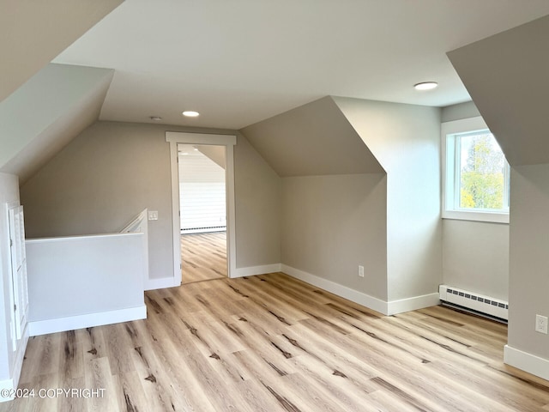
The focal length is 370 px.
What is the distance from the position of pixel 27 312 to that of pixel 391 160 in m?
3.66

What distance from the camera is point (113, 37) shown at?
77.7 inches

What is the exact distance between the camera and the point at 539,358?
256 centimetres

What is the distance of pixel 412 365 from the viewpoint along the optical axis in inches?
109

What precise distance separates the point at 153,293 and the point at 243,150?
2302 millimetres

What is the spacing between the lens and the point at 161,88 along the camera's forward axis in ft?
9.98

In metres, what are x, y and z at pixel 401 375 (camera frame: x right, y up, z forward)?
(0.90, -1.20, 2.61)

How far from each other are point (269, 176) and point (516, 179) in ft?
11.5

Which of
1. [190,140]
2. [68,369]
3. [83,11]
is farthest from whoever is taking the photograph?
[190,140]

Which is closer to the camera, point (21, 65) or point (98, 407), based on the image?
point (21, 65)

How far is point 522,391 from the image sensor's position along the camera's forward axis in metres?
2.38

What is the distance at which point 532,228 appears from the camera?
2.60m

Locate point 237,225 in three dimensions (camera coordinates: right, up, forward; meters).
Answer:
(-0.55, -0.28, 5.39)

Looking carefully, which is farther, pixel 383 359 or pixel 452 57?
pixel 383 359

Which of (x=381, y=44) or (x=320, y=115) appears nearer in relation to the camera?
(x=381, y=44)

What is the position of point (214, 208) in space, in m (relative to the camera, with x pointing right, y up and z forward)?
(-1.69, -0.06, 10.33)

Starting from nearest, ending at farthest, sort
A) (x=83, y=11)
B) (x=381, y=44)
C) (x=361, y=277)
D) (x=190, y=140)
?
(x=83, y=11), (x=381, y=44), (x=361, y=277), (x=190, y=140)

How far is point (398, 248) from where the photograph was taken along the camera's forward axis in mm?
3842

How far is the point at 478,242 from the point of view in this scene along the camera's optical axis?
3.75 metres

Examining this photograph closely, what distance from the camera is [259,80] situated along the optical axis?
2.84 metres

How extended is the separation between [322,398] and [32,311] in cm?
270

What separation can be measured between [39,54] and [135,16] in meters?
0.64

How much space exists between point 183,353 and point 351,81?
2568mm
